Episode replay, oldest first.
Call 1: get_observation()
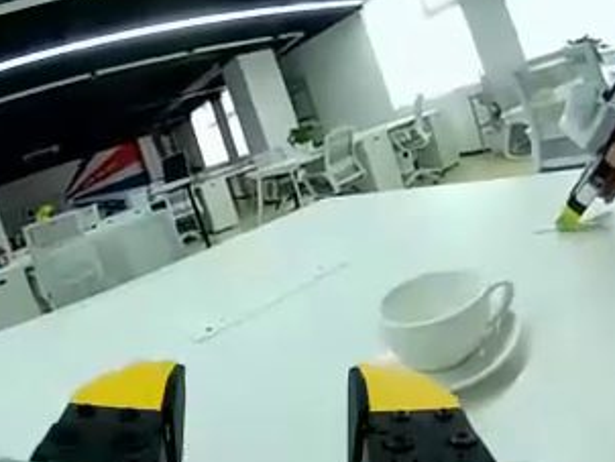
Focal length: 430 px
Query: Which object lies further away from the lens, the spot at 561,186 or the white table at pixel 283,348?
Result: the spot at 561,186
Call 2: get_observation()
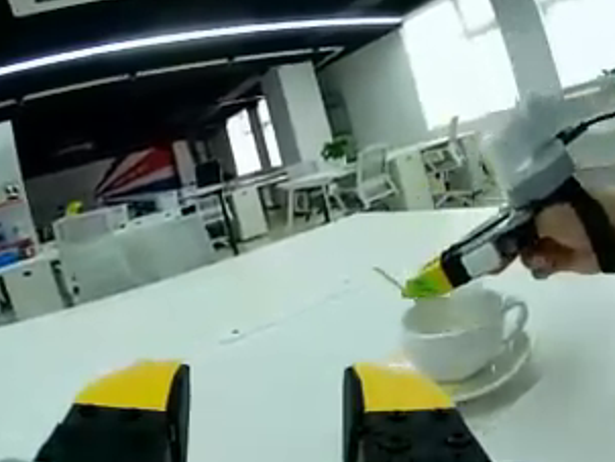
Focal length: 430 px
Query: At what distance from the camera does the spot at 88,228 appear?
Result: 277 cm
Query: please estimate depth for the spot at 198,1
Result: 335 cm
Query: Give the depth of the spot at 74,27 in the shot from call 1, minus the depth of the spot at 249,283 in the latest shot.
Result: 211 cm
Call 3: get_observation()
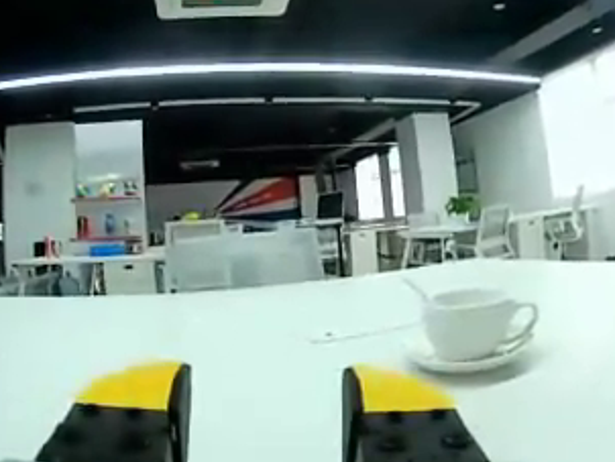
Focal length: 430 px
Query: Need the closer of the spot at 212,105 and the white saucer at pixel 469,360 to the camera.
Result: the white saucer at pixel 469,360
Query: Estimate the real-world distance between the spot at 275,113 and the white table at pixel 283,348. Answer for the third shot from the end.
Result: 550 cm
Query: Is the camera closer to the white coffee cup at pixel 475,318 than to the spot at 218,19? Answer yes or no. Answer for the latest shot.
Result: yes
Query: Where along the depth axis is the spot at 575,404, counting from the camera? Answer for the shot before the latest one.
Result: 29 cm
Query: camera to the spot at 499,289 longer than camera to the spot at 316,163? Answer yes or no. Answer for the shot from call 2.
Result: no
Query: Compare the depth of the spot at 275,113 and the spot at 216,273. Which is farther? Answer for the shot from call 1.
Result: the spot at 275,113
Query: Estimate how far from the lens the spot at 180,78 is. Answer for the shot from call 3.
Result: 430 cm
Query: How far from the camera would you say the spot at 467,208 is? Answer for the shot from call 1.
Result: 83 cm
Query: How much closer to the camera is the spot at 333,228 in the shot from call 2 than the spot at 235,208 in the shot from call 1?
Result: 467 cm
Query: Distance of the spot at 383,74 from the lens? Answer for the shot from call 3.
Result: 476 cm
